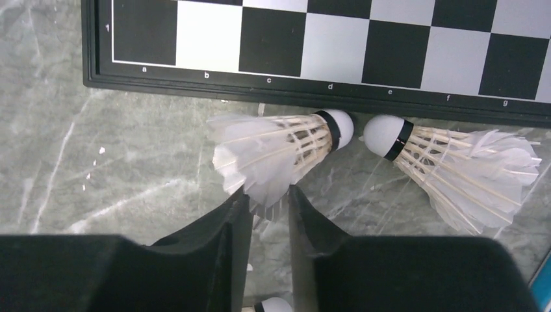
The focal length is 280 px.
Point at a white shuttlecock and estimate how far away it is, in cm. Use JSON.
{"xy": [473, 168], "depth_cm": 14.6}
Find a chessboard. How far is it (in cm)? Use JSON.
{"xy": [431, 58], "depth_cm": 16.2}
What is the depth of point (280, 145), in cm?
14.8
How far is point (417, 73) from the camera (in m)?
0.164
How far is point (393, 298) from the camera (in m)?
0.029
